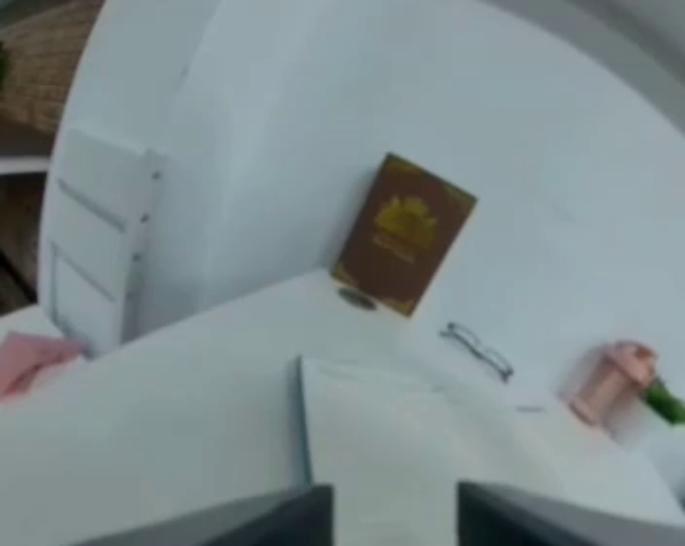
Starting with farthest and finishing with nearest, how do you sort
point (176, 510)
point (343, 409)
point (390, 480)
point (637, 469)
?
point (637, 469) > point (343, 409) > point (390, 480) > point (176, 510)

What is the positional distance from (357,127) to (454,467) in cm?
51.7

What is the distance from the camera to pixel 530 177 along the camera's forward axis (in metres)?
0.422

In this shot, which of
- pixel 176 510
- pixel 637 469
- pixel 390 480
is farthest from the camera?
pixel 637 469

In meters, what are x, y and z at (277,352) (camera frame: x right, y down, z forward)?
(-0.060, 0.070, 0.258)

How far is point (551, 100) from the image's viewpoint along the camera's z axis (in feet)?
1.291

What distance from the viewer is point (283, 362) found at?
24.9cm

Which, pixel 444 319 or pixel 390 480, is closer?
pixel 390 480

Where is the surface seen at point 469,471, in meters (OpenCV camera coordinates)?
(0.105, 0.165, 0.193)

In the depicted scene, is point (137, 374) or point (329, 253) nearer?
point (137, 374)

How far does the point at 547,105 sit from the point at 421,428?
0.525m

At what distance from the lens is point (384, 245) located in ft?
1.526

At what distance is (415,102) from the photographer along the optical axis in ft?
1.528

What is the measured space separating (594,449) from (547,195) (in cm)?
42.7

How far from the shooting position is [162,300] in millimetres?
519

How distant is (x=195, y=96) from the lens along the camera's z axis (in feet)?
1.344

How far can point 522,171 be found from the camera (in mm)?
425

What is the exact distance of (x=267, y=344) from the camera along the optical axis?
0.264 m

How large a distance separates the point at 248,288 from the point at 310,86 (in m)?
0.400

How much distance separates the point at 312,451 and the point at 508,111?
0.541m

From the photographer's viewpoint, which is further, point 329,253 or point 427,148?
point 329,253

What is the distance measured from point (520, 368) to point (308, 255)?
452mm

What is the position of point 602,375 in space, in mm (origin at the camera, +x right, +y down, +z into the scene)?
(453, 161, 370)
